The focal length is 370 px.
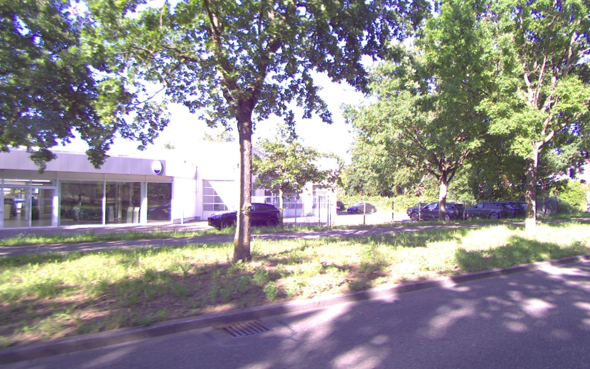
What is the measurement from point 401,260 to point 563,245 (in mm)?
5252

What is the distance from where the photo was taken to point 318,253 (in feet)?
28.0

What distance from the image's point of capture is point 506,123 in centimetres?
1109

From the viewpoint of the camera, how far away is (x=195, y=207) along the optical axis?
103 feet

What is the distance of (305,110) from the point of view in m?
10.5

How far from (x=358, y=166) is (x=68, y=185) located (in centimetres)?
3645

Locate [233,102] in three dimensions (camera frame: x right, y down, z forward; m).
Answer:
(-1.15, -1.45, 6.75)

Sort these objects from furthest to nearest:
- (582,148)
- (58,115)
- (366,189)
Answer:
1. (366,189)
2. (582,148)
3. (58,115)

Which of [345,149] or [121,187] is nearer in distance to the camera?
[345,149]

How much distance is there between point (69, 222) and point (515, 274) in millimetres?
24728

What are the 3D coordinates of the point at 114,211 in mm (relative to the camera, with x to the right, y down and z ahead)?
(-16958, 2411, 33688)

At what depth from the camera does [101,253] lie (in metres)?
7.50

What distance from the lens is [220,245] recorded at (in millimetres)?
9051

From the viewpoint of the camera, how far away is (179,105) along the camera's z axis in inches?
339

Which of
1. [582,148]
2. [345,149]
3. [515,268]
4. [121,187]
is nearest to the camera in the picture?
[515,268]

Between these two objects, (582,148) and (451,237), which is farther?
(582,148)

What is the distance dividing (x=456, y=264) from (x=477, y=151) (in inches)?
834

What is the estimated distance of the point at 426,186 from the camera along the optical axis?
171 ft

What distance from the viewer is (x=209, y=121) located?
9377 millimetres

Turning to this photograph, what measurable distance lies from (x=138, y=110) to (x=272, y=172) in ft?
35.3

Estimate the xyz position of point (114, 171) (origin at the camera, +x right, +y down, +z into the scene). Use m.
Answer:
(-12.55, -0.84, 24.95)

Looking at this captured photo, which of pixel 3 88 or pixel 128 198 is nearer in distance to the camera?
pixel 3 88

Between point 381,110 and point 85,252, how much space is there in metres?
17.5
